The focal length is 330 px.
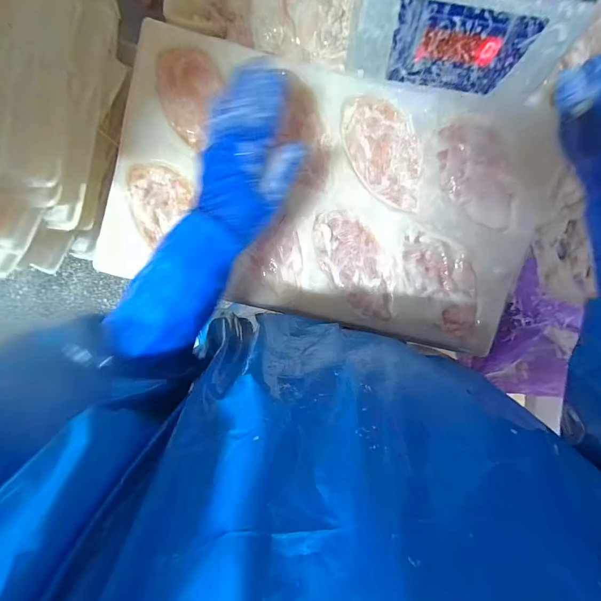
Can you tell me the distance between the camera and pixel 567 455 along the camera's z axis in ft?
0.651

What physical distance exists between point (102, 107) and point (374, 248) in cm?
36.7

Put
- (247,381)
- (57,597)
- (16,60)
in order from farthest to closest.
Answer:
(16,60) → (247,381) → (57,597)

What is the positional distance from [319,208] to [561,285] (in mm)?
359

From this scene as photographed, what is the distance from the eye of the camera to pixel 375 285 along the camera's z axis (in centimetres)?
40.4

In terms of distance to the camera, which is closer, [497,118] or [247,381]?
[247,381]

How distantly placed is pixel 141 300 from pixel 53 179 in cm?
18.0

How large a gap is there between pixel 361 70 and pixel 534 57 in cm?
18.1

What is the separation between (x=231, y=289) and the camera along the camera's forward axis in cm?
38.9

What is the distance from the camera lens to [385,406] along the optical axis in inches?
8.40

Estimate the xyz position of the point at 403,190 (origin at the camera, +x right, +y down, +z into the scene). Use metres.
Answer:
(0.125, -0.134, 0.397)

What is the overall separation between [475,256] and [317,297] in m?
0.199

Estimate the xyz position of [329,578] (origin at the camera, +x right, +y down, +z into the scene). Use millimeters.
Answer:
(12, 112, 132)

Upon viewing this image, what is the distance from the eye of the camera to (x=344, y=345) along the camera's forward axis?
0.295 m

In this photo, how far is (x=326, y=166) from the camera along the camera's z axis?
0.393 m

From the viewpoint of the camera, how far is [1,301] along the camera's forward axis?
4.123 feet

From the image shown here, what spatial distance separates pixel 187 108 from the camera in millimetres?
380

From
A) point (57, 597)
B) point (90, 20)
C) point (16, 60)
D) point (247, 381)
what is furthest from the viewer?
point (90, 20)

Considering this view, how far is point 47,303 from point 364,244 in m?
1.363

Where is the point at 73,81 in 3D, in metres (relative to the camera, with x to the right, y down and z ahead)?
(-0.242, -0.233, 0.348)

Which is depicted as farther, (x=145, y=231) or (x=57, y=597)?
(x=145, y=231)

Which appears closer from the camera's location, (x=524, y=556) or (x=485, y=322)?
(x=524, y=556)

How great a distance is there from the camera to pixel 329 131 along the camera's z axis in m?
0.390
